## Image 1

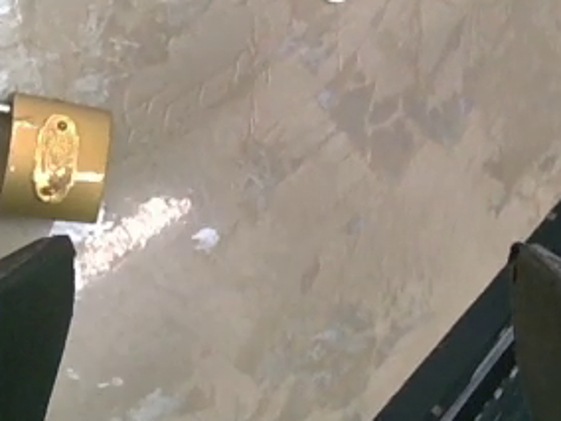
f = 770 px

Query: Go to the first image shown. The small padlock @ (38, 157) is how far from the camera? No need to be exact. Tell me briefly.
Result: 0.23 metres or so.
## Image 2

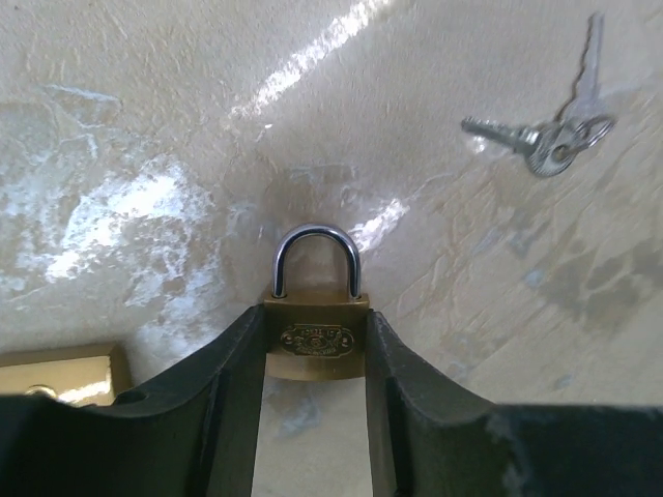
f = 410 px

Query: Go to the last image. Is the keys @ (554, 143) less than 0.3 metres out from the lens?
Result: Yes
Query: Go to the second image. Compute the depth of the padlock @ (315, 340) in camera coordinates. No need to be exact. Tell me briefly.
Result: Approximately 0.14 metres.
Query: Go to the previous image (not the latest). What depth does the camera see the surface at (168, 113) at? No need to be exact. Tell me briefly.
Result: About 0.27 metres from the camera.
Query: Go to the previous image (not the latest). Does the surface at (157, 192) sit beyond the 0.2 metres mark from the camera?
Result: Yes
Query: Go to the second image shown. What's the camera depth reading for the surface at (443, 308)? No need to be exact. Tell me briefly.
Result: Around 0.16 metres.
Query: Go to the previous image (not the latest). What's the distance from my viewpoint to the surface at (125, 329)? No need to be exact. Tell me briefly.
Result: That's 0.26 metres.
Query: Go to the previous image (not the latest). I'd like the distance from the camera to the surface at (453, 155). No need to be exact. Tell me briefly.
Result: Depth: 0.35 metres.
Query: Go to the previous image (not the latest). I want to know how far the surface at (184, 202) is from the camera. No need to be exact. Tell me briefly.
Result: 0.28 metres, roughly.
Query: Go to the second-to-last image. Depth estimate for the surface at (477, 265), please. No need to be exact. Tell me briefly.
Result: I'd say 0.36 metres.
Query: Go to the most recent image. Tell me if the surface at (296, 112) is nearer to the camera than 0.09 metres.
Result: No
